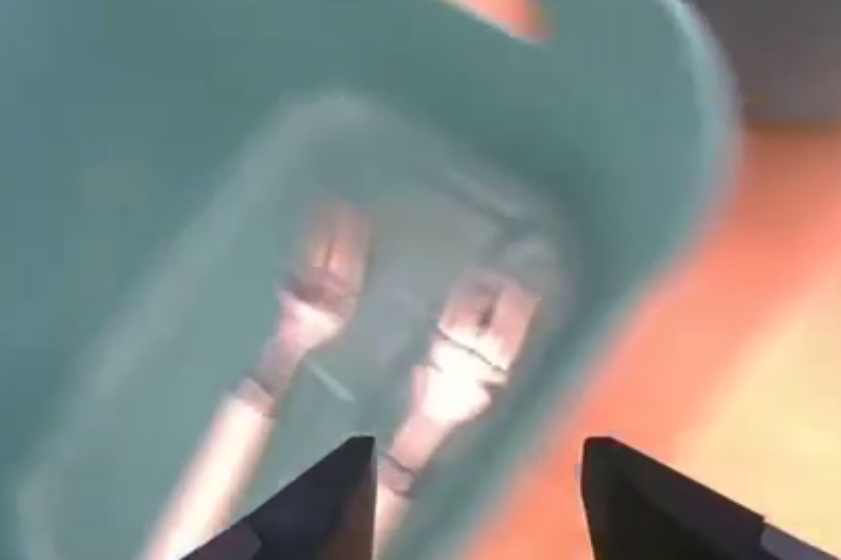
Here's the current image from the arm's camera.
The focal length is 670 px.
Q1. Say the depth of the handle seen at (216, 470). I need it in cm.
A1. 26.3

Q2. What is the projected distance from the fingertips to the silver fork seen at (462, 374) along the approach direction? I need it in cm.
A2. 13.5

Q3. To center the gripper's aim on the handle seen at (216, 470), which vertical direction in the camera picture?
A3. down

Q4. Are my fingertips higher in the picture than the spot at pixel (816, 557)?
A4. yes

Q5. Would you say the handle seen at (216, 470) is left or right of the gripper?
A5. left

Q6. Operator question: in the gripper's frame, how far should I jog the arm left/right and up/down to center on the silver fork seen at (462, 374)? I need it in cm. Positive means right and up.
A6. [0.7, -4.0]

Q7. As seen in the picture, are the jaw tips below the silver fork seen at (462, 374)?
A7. yes

